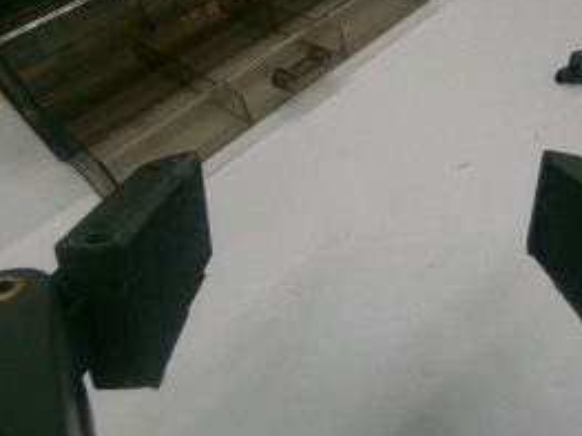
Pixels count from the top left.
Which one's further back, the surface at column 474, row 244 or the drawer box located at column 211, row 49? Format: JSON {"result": "drawer box located at column 211, row 49"}
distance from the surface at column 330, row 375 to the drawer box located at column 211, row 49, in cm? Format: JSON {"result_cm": 24.5}
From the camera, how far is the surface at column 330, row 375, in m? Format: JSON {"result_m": 0.149}
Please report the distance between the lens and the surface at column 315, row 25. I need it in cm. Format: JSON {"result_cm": 25.2}
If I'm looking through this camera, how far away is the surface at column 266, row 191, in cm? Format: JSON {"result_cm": 21.7}
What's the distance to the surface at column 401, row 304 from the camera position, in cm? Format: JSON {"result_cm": 15.9}
